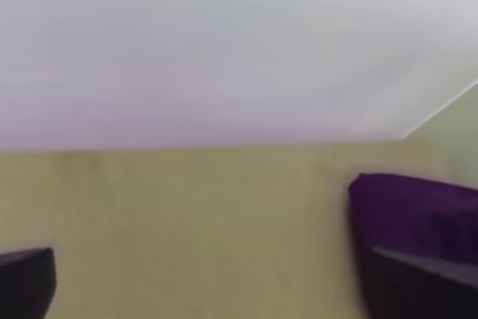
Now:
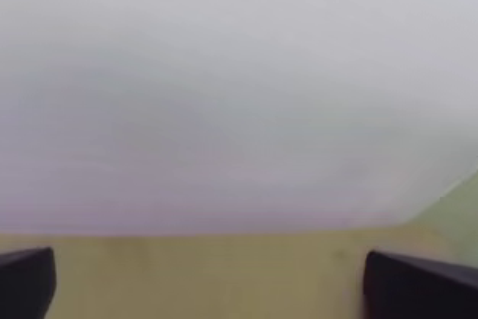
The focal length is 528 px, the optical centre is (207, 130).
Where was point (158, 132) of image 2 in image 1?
[118, 35]
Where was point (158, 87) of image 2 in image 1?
out of view
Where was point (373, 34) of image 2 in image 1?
out of view
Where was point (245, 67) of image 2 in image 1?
out of view
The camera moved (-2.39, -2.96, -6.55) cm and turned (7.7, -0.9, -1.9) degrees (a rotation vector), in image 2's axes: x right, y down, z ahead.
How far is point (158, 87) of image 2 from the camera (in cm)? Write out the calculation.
Match in image 1: out of view, so can't triangulate
Depth ~ 54.2 cm
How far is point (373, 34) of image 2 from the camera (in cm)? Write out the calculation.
Match in image 1: out of view, so can't triangulate
Depth ~ 59.1 cm
